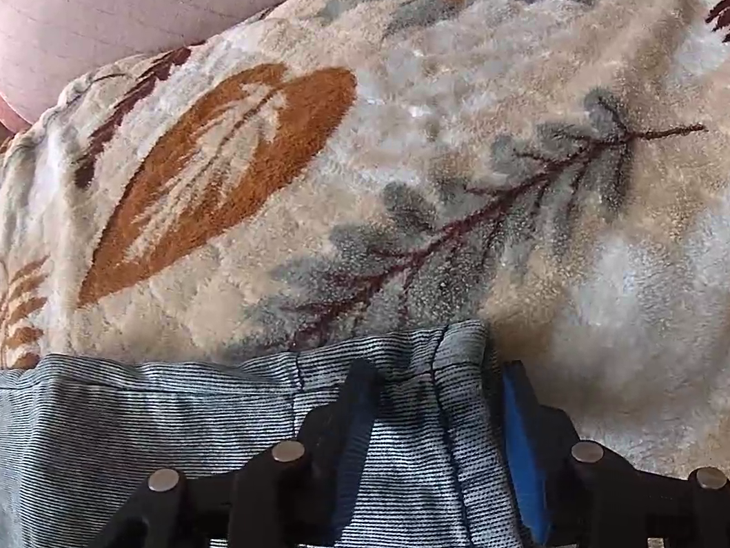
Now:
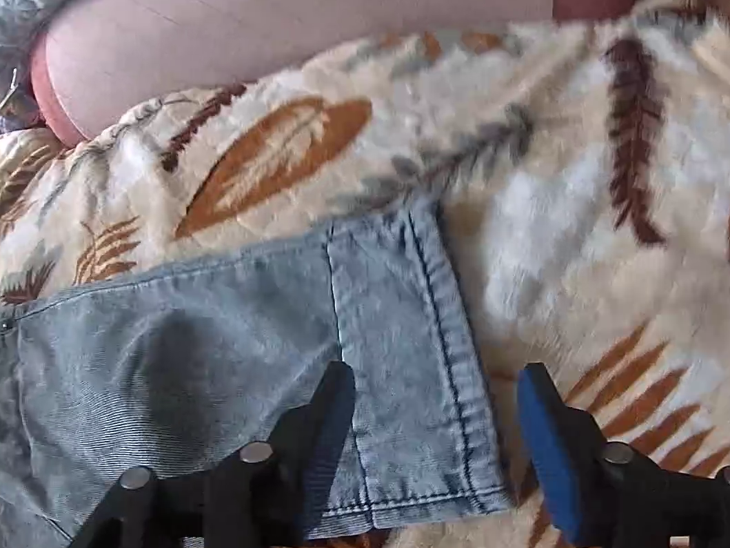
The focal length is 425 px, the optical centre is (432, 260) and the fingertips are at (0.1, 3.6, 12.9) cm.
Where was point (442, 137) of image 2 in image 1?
[476, 150]
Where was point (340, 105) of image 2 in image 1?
[306, 79]
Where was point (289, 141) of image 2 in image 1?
[227, 143]
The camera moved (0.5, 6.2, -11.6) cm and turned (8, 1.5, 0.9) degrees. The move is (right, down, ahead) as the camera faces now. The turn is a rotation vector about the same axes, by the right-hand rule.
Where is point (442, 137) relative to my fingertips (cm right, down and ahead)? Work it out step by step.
Match in image 1: (476, 150)
Lens distortion: small
Without the rotation = (476, 150) rotated by (-8, -1.5, -0.9) degrees = (463, 211)
Parallax in y = 211 - 137 = 74 px
Pixels from centre = 211 - 260 = -49 px
Depth = (focal length * move down - pixels from centre * move ahead) / parallax = (425 * 6.2 - (-49) * (-11.6)) / 74 = (2635 - 568.4) / 74 = 2066.6 / 74 = 27.9 cm
Right of the camera ~ 0.6 cm
Down from the camera ~ -8.3 cm
From the fingertips = (right, down, depth) - fingertips = (0.6, -8.3, 27.9) - (0.1, 3.6, 12.9) = (0.5, -11.9, 15.0) cm
If I closed now, would that point be between the fingertips? no
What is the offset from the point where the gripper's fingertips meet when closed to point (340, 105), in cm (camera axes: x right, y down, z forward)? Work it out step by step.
Match in image 1: (306, 79)
Lens distortion: large, but it mostly cancels out here
Without the rotation = (306, 79) rotated by (-8, -1.5, -0.9) degrees = (298, 146)
Parallax in x = 298 - 340 = -42 px
Pixels from centre = 298 - 432 = -134 px
Depth = (focal length * move right - pixels from centre * move ahead) / parallax = (425 * 0.5 - (-134) * (-11.6)) / (-42) = (212.5 - 1554.4) / (-42) = -1341.9 / (-42) = 32.0 cm
Right of the camera ~ -7.4 cm
Down from the camera ~ -12.4 cm
From the fingertips = (right, down, depth) - fingertips = (-7.4, -12.4, 32.0) - (0.1, 3.6, 12.9) = (-7.5, -16.0, 19.1) cm
If I closed now, would that point be between the fingertips? no
